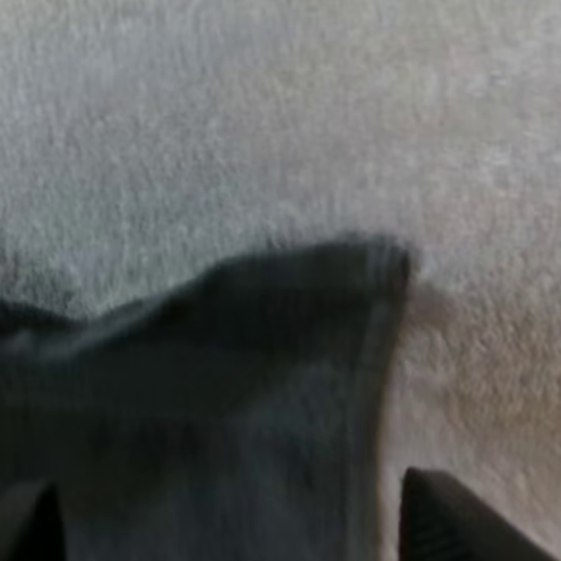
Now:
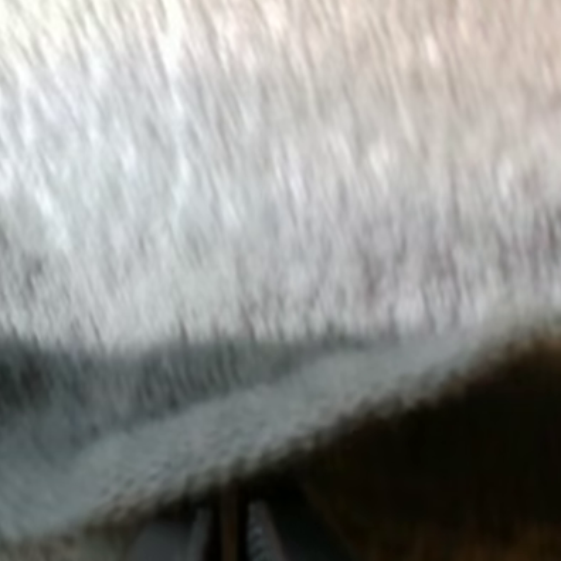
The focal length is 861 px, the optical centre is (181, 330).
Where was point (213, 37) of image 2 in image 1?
[136, 193]
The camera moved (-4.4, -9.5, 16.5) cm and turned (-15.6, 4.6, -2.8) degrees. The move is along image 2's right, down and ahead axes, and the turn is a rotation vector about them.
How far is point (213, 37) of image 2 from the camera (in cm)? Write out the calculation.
Match in image 1: (136, 193)
Lens distortion: small
Corrected for the turn = (136, 193) rotated by (15.6, -4.6, 2.8) degrees = (72, -71)
Parallax in x = 72 - 213 = -141 px
Pixels from centre = 72 - 181 = -109 px
Depth = (focal length * move right - pixels from centre * move ahead) / parallax = (861 * (-4.4) - (-109) * 16.5) / (-141) = (-3788.4 - (-1798.5)) / (-141) = -1989.9 / (-141) = 14.1 cm
